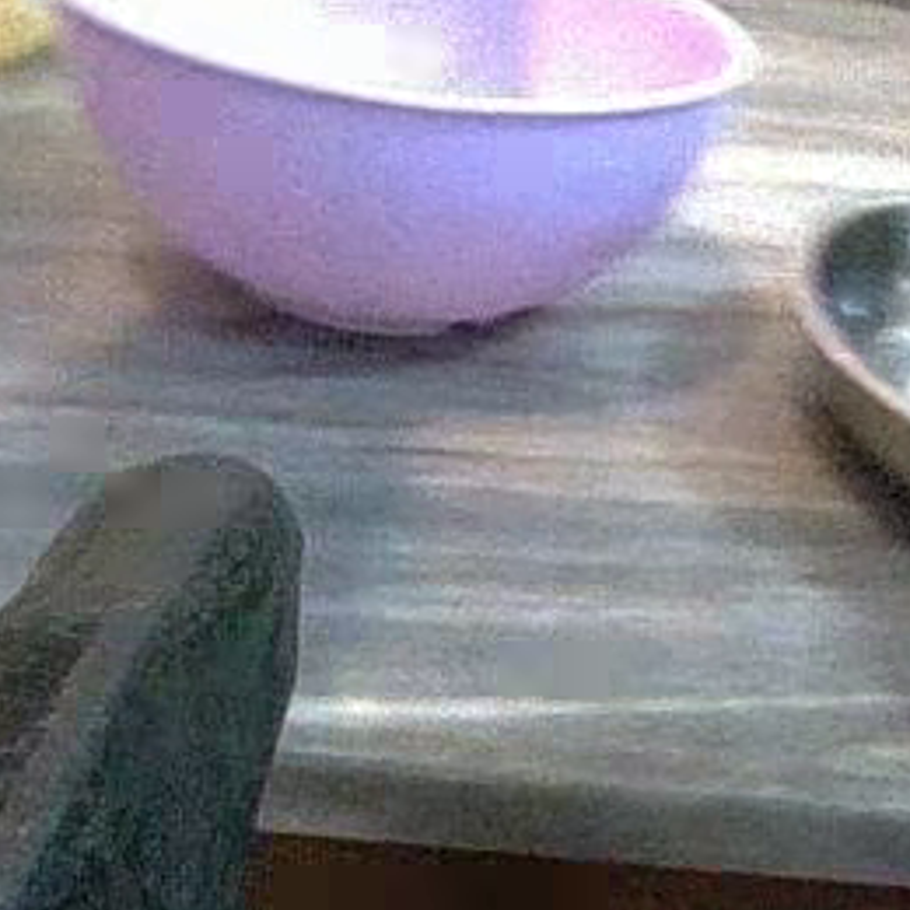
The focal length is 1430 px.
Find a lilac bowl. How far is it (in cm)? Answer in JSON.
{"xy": [411, 124], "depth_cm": 24.3}
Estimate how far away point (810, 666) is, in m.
0.23
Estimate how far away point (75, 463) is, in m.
0.24
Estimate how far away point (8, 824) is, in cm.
6.1
